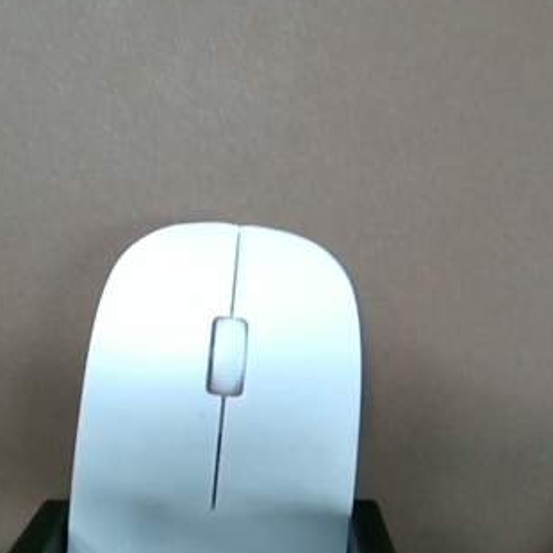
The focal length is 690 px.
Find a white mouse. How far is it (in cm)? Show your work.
Position in the image: (216, 470)
Edge pixels: (76, 452), (353, 472)
Size in the image = √((353 - 76)² + (472 - 452)²) = 278 px
Physical size ≈ 5.8 cm
Depth = focal length × physical size / size in the image = 690 × 5.8 / 278 = 14.4 cm
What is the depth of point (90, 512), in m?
0.141
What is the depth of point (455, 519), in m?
0.166
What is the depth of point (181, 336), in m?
0.146
